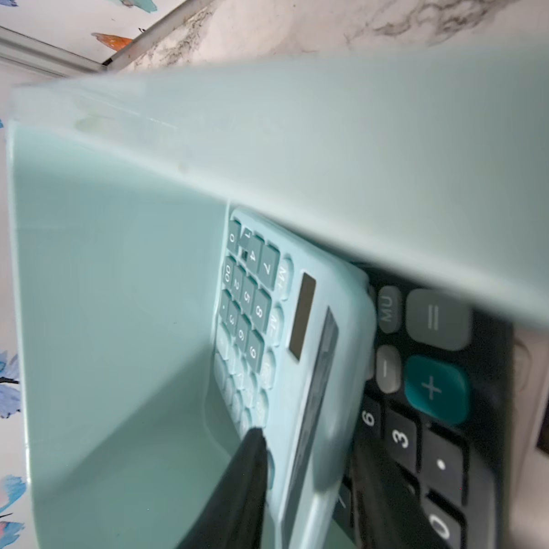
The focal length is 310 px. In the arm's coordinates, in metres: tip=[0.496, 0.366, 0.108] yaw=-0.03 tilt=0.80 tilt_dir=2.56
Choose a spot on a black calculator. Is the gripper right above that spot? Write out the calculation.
Black calculator: at (407, 410)
Where the gripper would land: (302, 448)
Gap right in the picture ≈ 0.016 m
Gap up in the picture ≈ 0.002 m
Picture right, in the arm's axes = (cos(yaw), sin(yaw)) = (cos(-0.03), sin(-0.03)) = (1.000, -0.030)
Picture up, in the arm's axes = (-sin(yaw), cos(yaw)) = (0.030, 1.000)
Move = gap right · picture right + gap up · picture up = 0.016 · (1.000, -0.030) + 0.002 · (0.030, 1.000) = (0.016, 0.002) m
Target = tip + move = (0.496, 0.366) + (0.016, 0.002) = (0.512, 0.368) m
Length of the move = √(0.016² + 0.002²) = 0.016 m
Lined up (within 0.02 m)? 0.016 < 0.02, so yes
